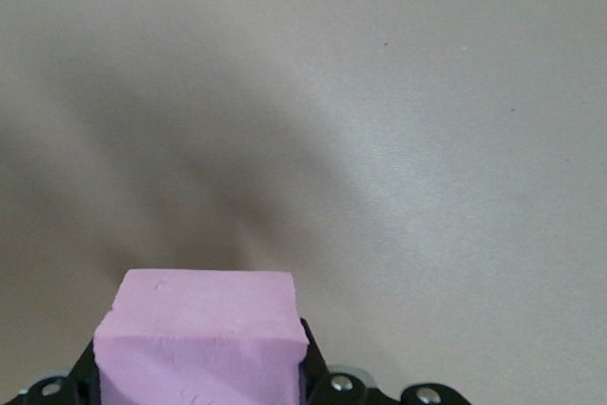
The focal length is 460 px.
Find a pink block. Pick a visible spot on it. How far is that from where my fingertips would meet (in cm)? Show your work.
Where the fingertips would meet: at (206, 338), depth ≈ 16.4 cm
Pink block: at (200, 348), depth ≈ 12.3 cm
Forward = object depth - fingertip depth = 12.3 - 16.4 = -4.1 cm
Right of the fingertips ≈ 0.1 cm
Down from the fingertips ≈ -1.2 cm
Straight-line distance = √(forward² + right² + down²) = √((-4.1)² + 0.1² + (-1.2)²) = 4.3 cm
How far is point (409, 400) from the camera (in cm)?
10.4
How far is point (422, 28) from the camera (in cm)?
24.0
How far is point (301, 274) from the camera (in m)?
0.26
